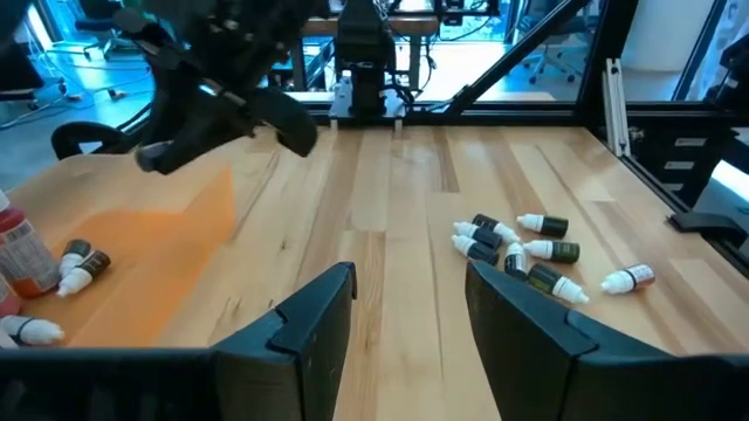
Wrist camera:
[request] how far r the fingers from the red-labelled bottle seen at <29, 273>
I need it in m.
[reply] 0.36
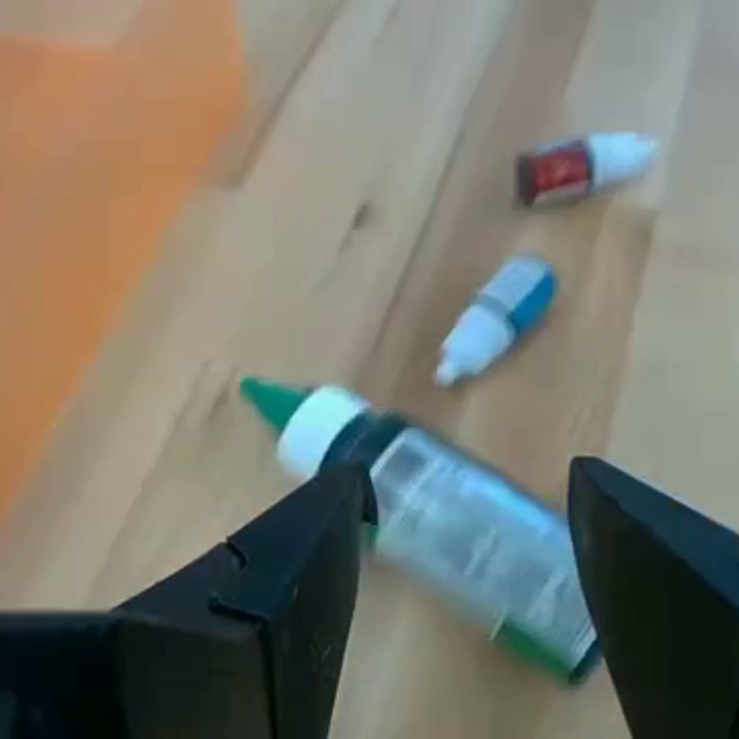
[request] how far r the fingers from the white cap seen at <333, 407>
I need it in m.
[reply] 0.08
